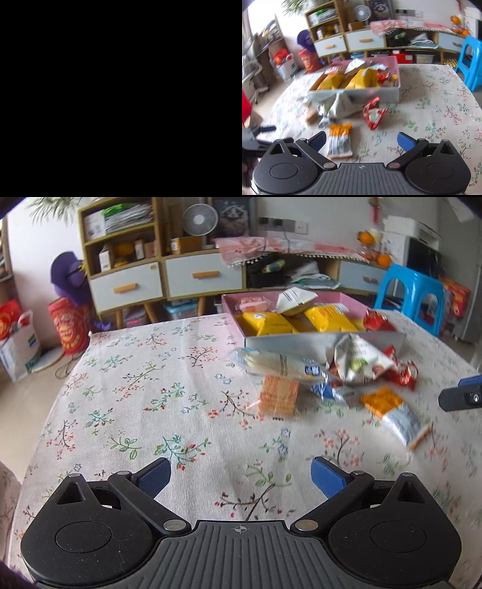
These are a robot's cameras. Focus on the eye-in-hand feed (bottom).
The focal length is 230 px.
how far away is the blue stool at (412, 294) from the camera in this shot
Approximately 77.1 centimetres
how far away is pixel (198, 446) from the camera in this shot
Approximately 19.0 centimetres
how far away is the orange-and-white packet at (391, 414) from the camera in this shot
Approximately 18.4 centimetres
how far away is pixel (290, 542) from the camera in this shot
Approximately 5.2 centimetres
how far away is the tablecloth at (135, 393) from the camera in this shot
Approximately 24.6 centimetres
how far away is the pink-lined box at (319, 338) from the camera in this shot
Approximately 24.3 centimetres
